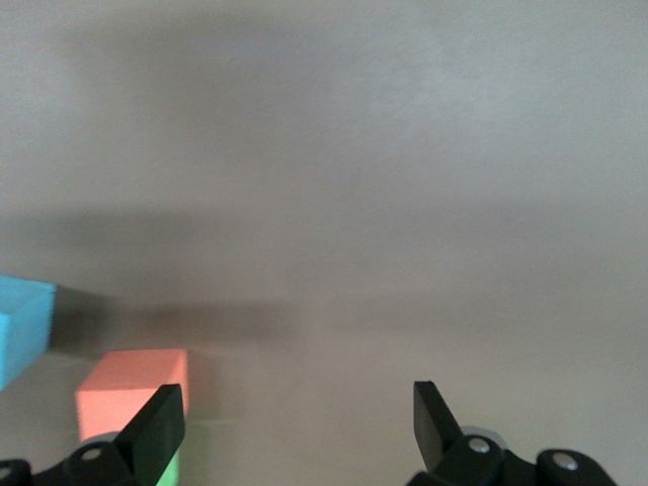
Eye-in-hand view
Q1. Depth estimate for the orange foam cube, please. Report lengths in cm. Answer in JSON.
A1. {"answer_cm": 27.0}

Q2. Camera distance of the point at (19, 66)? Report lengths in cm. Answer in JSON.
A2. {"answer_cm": 27.1}

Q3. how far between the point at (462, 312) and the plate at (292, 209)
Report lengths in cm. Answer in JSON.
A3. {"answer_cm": null}

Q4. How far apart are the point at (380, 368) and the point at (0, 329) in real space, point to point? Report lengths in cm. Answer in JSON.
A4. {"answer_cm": 29.0}

